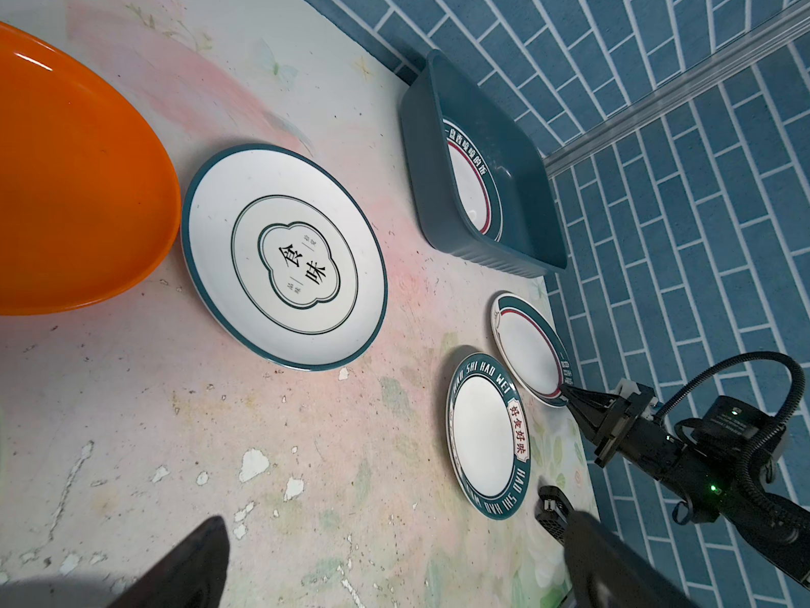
Where would the white teal-rimmed round plate seen at column 277, row 235 land, bottom or top, once the image is given a quarter-turn clockwise?
top
To push the white teal-rimmed round plate seen at column 277, row 235 off the nearer of the photo's left and right edges, which side of it do I poke, left or right?
right
